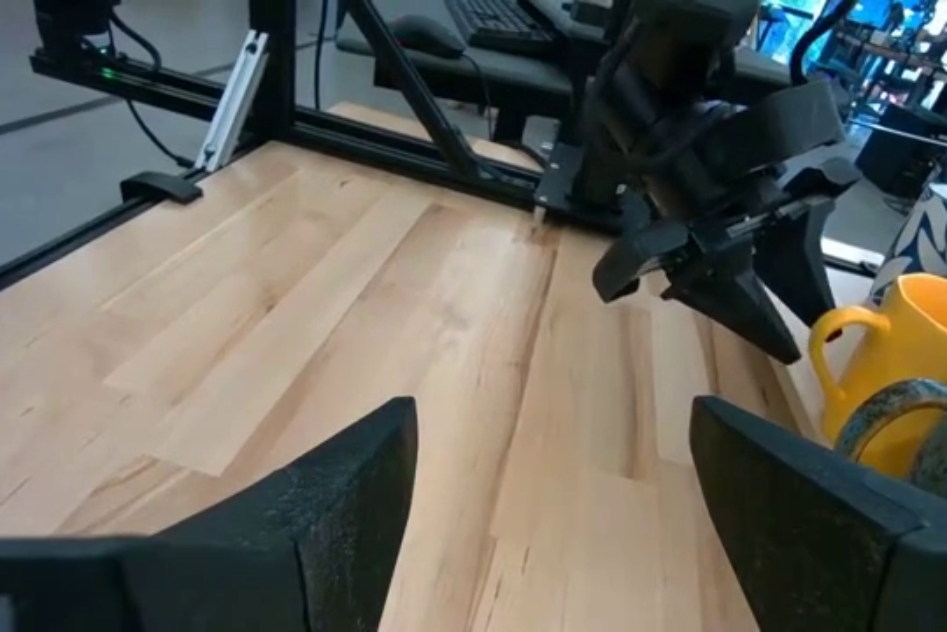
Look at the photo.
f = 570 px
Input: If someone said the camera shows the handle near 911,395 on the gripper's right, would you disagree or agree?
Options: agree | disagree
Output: agree
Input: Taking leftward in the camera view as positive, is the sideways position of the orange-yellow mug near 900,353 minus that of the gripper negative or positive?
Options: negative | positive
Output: negative
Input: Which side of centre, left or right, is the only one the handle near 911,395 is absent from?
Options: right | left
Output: left
